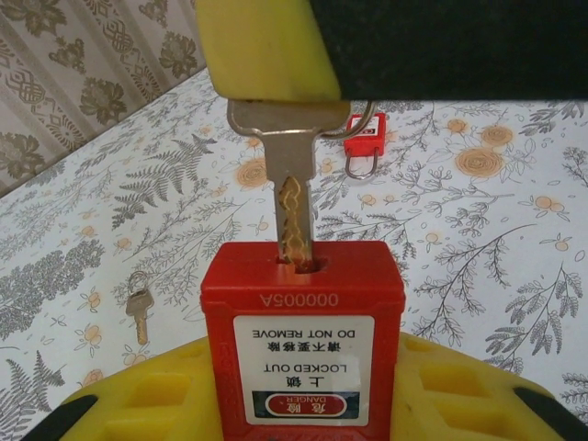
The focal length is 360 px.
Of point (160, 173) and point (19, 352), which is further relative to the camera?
point (160, 173)

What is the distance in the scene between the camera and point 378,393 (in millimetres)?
72

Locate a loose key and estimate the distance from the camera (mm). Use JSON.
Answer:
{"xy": [138, 310], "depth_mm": 307}

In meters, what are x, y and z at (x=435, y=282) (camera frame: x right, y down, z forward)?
(0.102, 0.045, 0.264)

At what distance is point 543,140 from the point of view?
326mm

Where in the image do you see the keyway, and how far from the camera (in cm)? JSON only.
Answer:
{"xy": [301, 266], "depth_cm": 7.0}

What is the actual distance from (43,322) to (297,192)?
359 millimetres

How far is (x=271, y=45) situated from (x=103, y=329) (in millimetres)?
329

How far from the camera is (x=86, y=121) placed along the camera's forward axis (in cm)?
53.6

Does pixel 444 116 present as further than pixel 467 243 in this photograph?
Yes

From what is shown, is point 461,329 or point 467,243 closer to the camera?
point 461,329

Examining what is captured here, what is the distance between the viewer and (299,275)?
0.068m

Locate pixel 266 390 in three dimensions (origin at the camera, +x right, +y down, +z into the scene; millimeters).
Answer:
(-6, 35, 73)

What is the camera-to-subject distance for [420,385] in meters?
0.066

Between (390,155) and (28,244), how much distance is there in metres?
0.408

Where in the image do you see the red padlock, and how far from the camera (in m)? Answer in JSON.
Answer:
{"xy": [303, 312], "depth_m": 0.066}

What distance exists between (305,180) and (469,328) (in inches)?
8.76

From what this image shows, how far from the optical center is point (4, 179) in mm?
499

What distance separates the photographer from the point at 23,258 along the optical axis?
1.260 ft

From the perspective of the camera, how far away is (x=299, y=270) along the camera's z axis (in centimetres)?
7.1

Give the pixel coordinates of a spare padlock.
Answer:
(366, 136)
